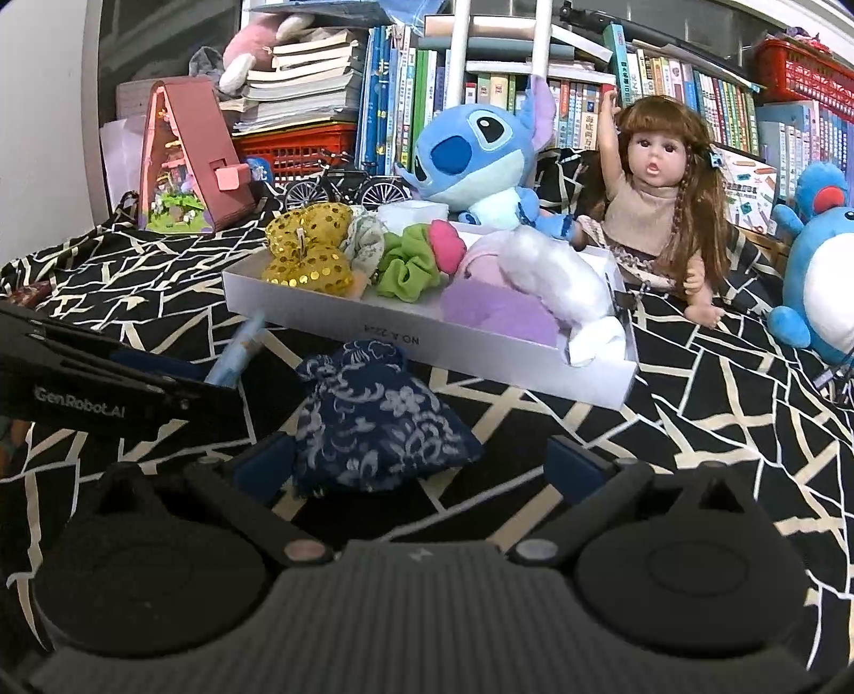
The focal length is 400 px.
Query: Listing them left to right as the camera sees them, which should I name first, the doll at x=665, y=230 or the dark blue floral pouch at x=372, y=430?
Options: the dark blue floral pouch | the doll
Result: the dark blue floral pouch
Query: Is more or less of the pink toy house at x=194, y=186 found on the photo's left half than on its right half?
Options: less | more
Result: more
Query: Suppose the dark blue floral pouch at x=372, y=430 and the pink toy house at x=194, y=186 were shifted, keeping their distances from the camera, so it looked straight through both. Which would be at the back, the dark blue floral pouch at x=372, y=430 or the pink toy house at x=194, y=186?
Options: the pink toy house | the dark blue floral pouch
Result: the pink toy house
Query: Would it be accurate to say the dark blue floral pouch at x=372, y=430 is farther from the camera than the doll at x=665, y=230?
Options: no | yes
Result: no
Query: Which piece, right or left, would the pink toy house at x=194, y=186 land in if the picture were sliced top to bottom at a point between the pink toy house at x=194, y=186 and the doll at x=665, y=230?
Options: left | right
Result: left
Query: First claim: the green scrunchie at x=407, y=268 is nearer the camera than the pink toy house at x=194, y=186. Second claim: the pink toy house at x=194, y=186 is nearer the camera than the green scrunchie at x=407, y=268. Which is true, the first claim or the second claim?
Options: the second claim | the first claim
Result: the first claim
